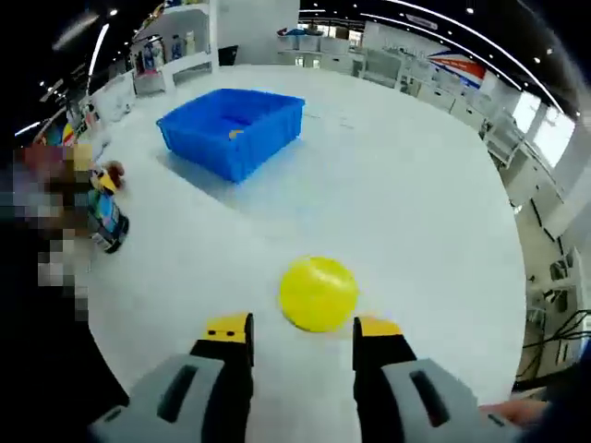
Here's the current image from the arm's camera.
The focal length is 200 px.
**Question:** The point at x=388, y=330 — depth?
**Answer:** Approx. 0.079 m

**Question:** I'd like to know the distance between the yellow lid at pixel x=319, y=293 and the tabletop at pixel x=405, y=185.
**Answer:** Approx. 0.219 m

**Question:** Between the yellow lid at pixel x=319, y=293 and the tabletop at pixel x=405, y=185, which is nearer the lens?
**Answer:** The yellow lid

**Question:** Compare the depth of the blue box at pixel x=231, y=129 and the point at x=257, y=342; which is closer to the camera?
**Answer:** The point at x=257, y=342

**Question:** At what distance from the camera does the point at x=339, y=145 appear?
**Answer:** Approx. 0.324 m

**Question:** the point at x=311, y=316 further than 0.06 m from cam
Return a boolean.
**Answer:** True

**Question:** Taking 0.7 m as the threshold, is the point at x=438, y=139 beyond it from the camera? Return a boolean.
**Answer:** False

